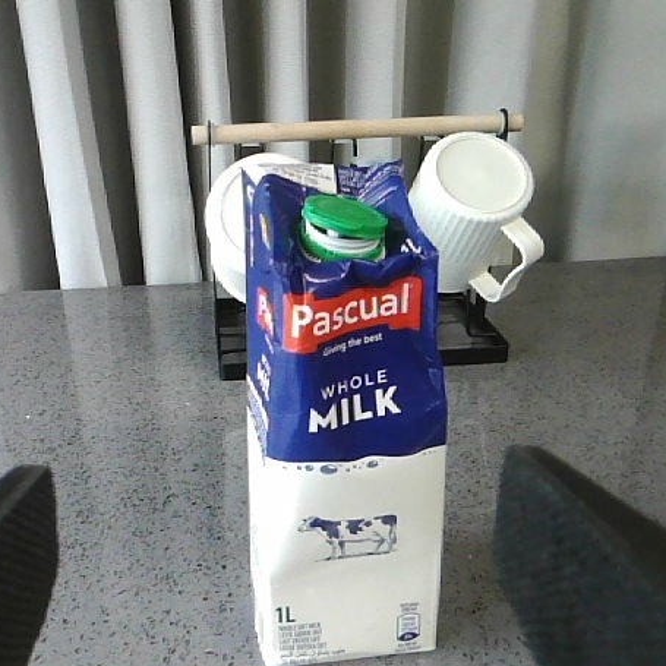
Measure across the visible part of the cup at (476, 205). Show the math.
Real size ≈ 12.0 cm
Opposite edges: (453, 134), (506, 296)
Size in the image = sqrt((506 - 453)^2 + (296 - 134)^2) = 170 px
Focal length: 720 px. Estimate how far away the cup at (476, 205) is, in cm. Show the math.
Distance = focal length * real size / size in the image = 720 * 12.0 / 170 = 50.8 cm
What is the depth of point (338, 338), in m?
0.24
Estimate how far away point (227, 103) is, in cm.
65.4
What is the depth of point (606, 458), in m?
0.44
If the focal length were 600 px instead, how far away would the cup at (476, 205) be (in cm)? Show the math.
Distance = focal length * real size / size in the image = 600 * 12.0 / 170 = 42.4 cm
